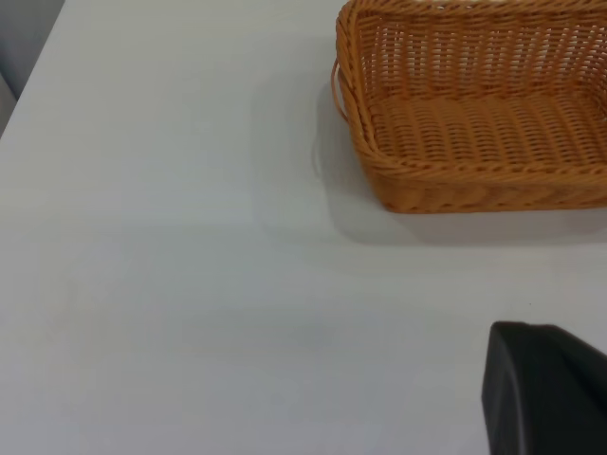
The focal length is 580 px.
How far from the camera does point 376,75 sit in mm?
547

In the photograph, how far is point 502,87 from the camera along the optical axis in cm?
56.2

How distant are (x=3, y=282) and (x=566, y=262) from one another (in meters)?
0.437

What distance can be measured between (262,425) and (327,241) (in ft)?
0.507

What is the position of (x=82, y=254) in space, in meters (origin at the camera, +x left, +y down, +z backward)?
(0.177, 0.016, -0.457)

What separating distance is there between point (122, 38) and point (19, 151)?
0.164 metres

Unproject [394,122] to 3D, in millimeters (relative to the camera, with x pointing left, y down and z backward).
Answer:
(-78, -103, -537)

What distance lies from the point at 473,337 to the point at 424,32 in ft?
0.906

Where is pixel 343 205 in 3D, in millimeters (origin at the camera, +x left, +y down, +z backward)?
(-29, -25, -492)

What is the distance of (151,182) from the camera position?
499 millimetres

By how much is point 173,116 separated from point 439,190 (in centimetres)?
26.2

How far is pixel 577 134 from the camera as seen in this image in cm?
53.8

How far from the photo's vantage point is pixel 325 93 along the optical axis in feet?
1.847

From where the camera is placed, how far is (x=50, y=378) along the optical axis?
402mm

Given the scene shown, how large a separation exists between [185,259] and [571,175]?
0.957 ft

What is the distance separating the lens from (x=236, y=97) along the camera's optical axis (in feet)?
1.826

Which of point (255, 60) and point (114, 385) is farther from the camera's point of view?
point (255, 60)

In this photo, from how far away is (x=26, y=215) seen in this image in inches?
18.72

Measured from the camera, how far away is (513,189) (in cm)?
42.2

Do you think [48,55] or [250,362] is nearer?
[250,362]
